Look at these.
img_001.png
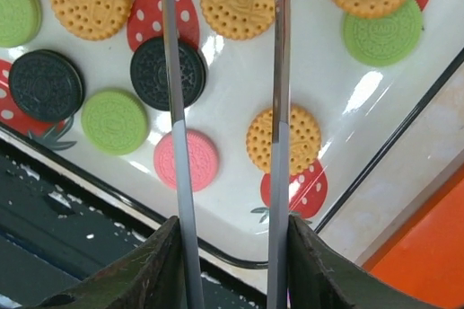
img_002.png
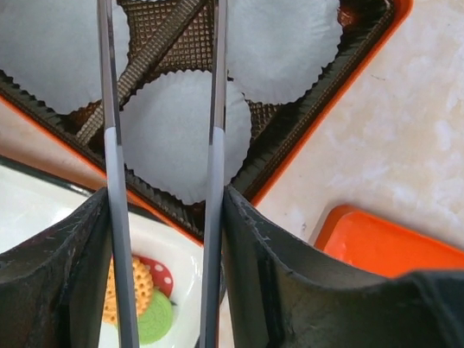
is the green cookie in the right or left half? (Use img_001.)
left
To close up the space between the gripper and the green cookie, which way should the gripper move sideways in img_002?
left
